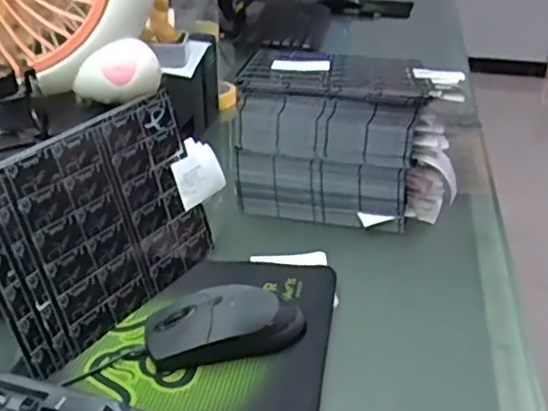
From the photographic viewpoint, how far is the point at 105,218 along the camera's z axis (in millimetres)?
466

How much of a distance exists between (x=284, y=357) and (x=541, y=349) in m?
1.686

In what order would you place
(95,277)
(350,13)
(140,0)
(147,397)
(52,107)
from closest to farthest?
(147,397), (95,277), (140,0), (52,107), (350,13)

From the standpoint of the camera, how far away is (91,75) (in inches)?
20.23

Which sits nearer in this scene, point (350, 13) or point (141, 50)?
point (141, 50)

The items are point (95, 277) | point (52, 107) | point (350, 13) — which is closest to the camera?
point (95, 277)

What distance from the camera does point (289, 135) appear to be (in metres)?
0.594

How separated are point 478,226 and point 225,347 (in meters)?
0.312

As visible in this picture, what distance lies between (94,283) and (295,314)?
149 mm

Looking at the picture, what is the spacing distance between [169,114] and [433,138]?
256mm

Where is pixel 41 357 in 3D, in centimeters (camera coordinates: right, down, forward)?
(-15.5, 10.1, 42.1)

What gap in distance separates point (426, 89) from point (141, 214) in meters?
0.292

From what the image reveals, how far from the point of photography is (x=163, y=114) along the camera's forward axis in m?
0.511

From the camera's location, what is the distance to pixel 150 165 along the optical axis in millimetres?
507

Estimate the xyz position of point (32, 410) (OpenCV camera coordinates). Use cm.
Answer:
(-13.8, 11.8, 36.3)

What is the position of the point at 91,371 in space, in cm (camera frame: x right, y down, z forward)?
(-12.5, 11.4, 43.3)

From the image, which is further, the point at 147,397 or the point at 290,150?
the point at 290,150

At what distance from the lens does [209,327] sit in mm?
429

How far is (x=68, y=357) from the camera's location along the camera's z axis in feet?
1.450

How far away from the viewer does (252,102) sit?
23.15 inches

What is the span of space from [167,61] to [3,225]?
304mm

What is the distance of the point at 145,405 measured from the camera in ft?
1.337

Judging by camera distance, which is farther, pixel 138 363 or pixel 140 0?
pixel 140 0
